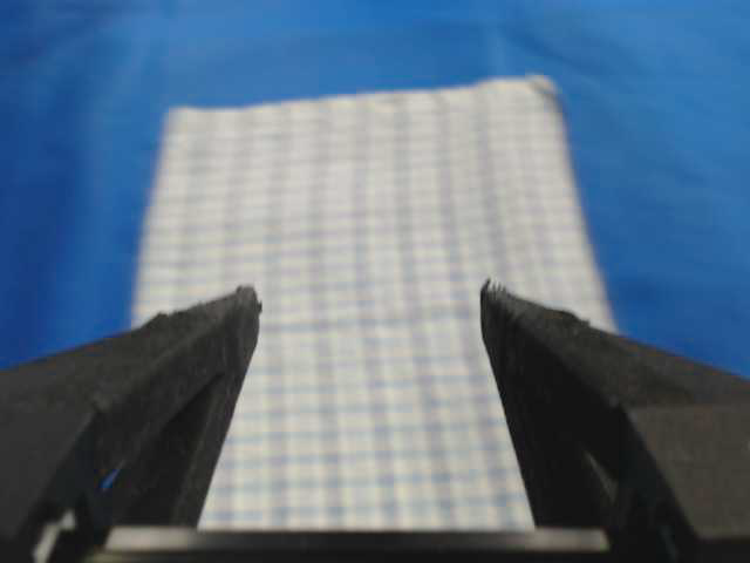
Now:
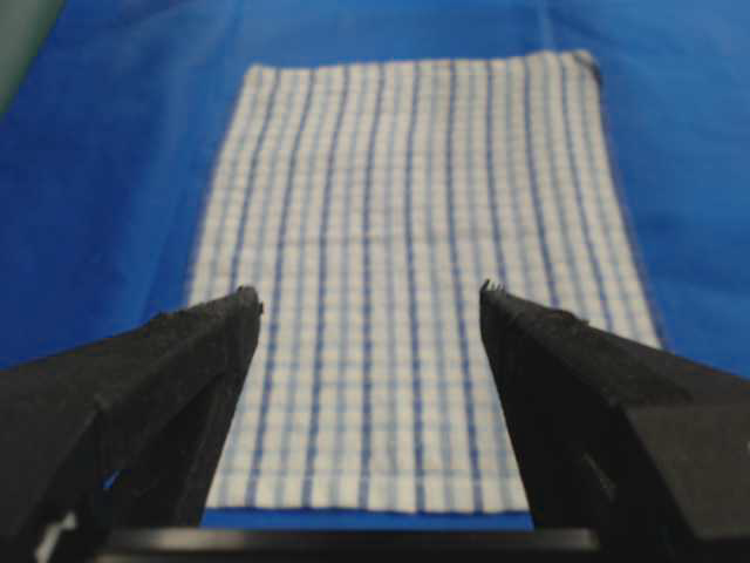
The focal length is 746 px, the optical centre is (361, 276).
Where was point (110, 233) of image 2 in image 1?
[29, 328]
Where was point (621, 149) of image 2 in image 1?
[589, 199]
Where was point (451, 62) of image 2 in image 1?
[398, 95]
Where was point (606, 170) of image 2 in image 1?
[574, 226]
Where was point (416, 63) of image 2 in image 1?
[360, 98]
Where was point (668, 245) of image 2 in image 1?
[646, 317]
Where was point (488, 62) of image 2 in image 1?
[438, 94]
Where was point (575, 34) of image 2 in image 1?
[532, 56]
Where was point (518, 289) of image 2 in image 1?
[488, 379]
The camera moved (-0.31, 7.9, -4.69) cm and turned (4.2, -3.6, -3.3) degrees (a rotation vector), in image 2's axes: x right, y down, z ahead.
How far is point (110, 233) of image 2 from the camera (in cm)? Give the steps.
In image 1: (29, 328)
Lens distortion: small
Without the rotation = (29, 328) rotated by (-4.2, 3.6, 3.3) degrees = (78, 364)
Disparity in y = 364 - 233 = 131 px
Pixels from centre = 364 - 276 = 88 px
Depth = (focal length · move down - pixels from centre · move ahead) / disparity = (746 · 7.9 - 88 · (-4.69)) / 131 = (5893.4 - (-412.72)) / 131 = 6306.12 / 131 = 48.1 cm
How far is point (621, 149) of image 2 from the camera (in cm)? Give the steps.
In image 1: (589, 199)
Lens distortion: small
Without the rotation = (589, 199) rotated by (-4.2, 3.6, 3.3) degrees = (643, 268)
Disparity in y = 268 - 149 = 119 px
Pixels from centre = 268 - 276 = -8 px
Depth = (focal length · move down - pixels from centre · move ahead) / disparity = (746 · 7.9 - (-8) · (-4.69)) / 119 = (5893.4 - 37.52) / 119 = 5855.88 / 119 = 49.2 cm
